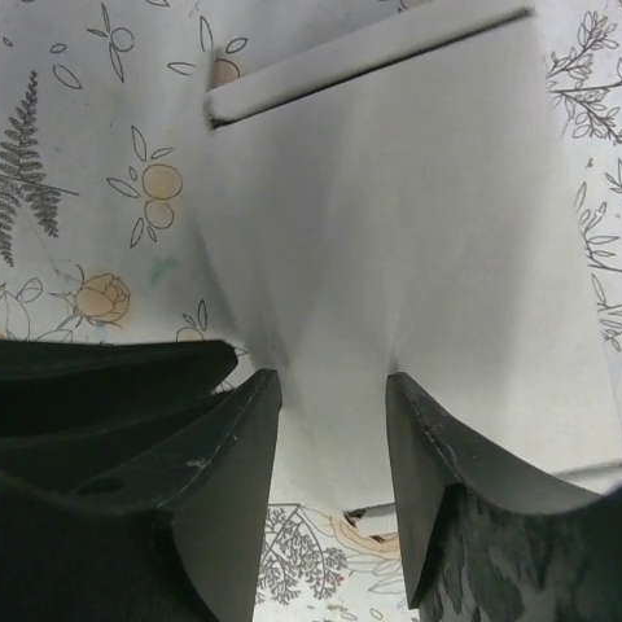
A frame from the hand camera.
* **the white cardboard paper box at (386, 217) approach depth from fingertips (cm):** 4
* **lateral correction for the white cardboard paper box:** right
